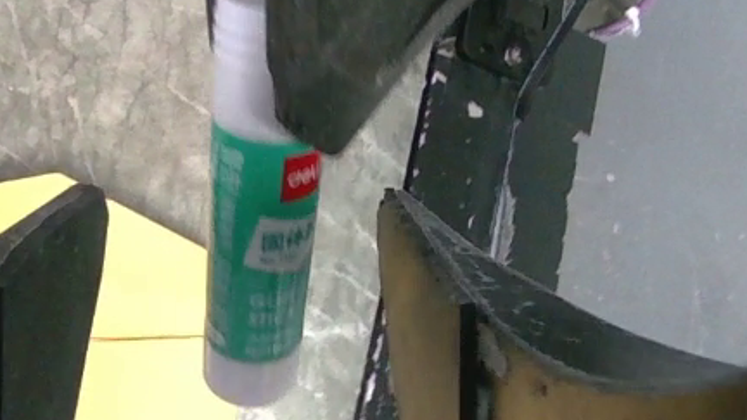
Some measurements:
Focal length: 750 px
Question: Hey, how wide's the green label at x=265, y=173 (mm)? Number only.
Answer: 17

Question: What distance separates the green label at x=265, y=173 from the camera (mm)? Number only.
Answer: 117

